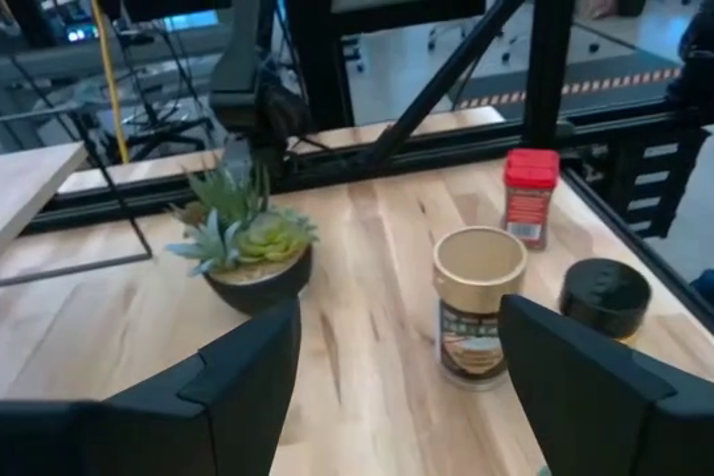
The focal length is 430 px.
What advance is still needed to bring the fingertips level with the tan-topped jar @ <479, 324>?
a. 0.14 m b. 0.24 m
a
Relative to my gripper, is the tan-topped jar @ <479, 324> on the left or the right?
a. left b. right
b
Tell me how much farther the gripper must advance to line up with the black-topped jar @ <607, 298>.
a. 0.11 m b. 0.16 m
a
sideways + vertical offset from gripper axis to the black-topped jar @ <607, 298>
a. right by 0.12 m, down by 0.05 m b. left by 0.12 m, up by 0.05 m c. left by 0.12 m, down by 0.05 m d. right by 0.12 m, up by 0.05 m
a
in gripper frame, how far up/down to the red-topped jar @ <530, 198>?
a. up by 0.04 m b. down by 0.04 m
b
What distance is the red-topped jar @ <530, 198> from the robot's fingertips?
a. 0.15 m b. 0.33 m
b
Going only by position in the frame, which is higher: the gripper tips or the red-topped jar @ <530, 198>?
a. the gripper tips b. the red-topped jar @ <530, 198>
b
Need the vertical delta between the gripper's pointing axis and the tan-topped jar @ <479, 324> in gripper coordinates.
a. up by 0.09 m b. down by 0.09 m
b
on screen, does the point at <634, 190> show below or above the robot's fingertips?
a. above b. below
a
